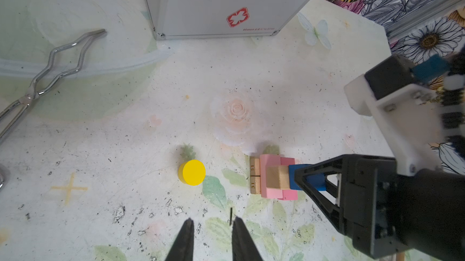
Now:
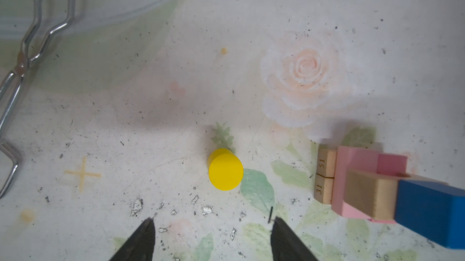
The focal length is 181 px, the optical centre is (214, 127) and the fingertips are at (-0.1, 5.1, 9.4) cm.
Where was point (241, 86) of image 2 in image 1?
[199, 119]
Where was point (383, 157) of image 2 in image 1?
[283, 159]
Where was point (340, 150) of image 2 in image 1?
[261, 156]
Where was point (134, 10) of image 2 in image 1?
[125, 67]
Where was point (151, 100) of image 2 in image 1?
[136, 127]
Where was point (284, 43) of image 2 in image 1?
[223, 95]
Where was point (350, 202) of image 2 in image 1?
[270, 187]
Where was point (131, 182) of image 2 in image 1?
[115, 192]
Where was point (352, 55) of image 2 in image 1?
[260, 103]
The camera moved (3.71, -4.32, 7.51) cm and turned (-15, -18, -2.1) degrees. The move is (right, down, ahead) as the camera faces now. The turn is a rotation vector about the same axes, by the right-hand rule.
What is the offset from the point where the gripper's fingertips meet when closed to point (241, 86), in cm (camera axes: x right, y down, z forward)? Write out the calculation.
In image 1: (199, 119)
Lens distortion: small
Corrected for the turn = (199, 119) rotated by (15, 18, 2.1) degrees = (259, 69)
Disparity in x = 259 - 241 = 18 px
Pixels from centre = 259 - 214 = 45 px
Depth = (focal length * move right - pixels from centre * move ahead) / disparity = (181 * 3.71 - 45 * 7.51) / 18 = (671.51 - 337.95) / 18 = 333.56 / 18 = 18.5 cm
Right of the camera: about 2.8 cm
Down from the camera: about -4.0 cm
Offset = (right, down, depth) - fingertips = (2.8, -4.0, 18.5) - (-0.1, 5.1, 9.4) = (2.9, -9.1, 9.1) cm
If I closed now, would that point be between the fingertips? no
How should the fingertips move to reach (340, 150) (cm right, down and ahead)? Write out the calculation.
In image 1: (261, 156)
Lens distortion: small
Corrected for the turn = (261, 156) rotated by (15, 18, 2.1) degrees = (329, 112)
Disparity in y = 112 - 150 = -38 px
Pixels from centre = 112 - 127 = -15 px
Depth = (focal length * move down - pixels from centre * move ahead) / disparity = (181 * (-4.32) - (-15) * 7.51) / (-38) = (-781.92 - (-112.65)) / (-38) = -669.27 / (-38) = 17.6 cm
Right of the camera = (x - centre x) * depth / focal length = (340 - 214) * 17.6 / 181 = 12.3 cm
Down from the camera = (y - centre y) * depth / focal length = (150 - 127) * 17.6 / 181 = 2.2 cm
Offset = (right, down, depth) - fingertips = (12.3, 2.2, 17.6) - (-0.1, 5.1, 9.4) = (12.4, -2.9, 8.2) cm
If I closed now, would that point be between the fingertips? no
